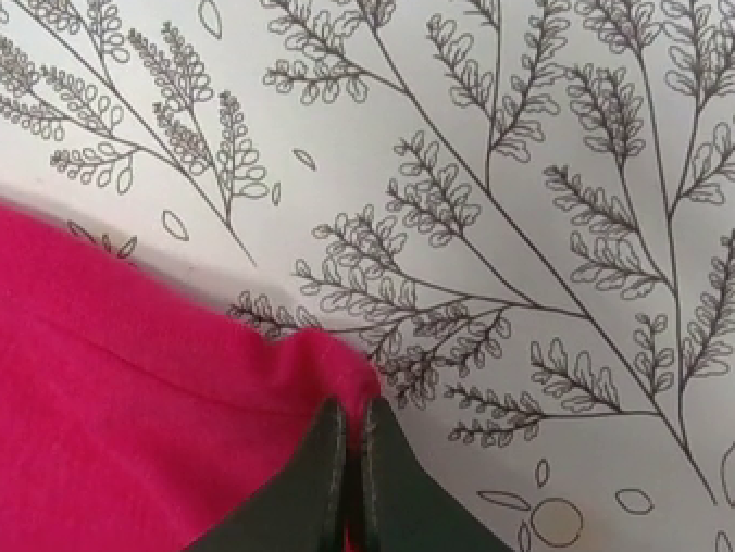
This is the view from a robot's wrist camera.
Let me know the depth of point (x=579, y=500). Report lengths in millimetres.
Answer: 149 mm
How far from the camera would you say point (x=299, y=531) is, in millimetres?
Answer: 86 mm
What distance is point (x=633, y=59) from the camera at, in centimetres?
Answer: 13.8 cm
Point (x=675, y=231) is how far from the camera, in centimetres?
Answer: 14.0 cm
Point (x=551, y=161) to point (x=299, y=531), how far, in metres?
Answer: 0.081 m
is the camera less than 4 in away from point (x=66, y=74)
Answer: no
